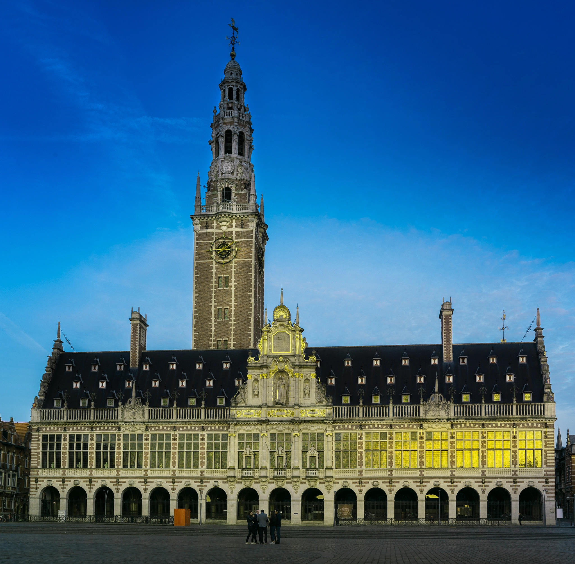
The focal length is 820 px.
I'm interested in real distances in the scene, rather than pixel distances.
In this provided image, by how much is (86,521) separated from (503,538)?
41.4 m

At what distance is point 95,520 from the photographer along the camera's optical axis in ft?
256

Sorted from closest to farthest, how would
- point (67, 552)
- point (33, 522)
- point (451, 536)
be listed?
point (67, 552)
point (451, 536)
point (33, 522)

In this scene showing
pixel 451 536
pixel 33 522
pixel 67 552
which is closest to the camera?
pixel 67 552

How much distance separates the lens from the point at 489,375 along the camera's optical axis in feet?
258

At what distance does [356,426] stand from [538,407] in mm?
16770

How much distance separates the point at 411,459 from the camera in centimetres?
7675

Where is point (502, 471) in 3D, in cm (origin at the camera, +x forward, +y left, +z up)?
(7506, -1963, -1731)

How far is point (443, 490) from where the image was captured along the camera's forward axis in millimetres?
75938

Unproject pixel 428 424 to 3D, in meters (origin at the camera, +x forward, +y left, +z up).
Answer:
(76.75, -13.12, -13.29)

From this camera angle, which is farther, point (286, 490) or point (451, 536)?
point (286, 490)

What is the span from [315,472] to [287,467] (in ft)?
8.95

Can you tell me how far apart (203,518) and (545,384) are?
34605mm

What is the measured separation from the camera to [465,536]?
55.2 m

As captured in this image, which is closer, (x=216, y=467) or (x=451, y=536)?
(x=451, y=536)

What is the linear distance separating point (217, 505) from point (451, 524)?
22417mm

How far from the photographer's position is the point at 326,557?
1405 inches

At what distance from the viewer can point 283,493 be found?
259ft

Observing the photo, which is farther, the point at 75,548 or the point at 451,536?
the point at 451,536

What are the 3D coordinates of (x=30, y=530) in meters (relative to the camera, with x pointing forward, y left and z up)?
(60.75, 19.00, -18.39)

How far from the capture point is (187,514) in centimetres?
6956

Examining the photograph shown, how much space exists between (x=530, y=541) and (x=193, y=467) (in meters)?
39.1

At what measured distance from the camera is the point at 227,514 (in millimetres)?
77938
